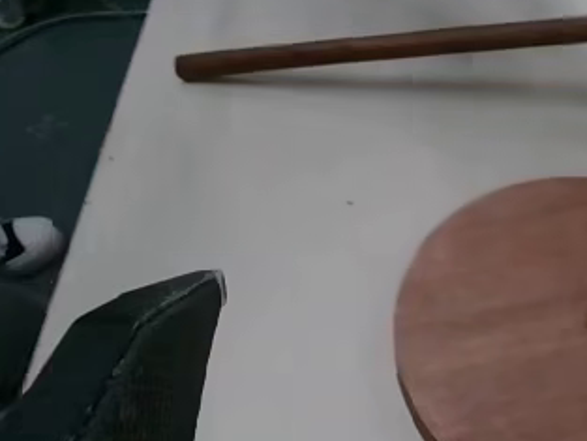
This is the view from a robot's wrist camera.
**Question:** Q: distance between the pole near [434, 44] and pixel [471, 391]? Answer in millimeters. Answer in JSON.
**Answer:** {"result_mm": 162}

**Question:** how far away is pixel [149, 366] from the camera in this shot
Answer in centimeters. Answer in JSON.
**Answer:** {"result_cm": 7.8}

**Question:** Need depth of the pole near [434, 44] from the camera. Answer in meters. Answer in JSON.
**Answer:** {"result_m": 0.317}

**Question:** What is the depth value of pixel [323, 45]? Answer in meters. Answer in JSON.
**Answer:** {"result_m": 0.333}

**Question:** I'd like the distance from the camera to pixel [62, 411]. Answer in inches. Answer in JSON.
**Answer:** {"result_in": 2.6}

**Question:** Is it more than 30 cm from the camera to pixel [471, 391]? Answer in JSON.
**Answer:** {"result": false}

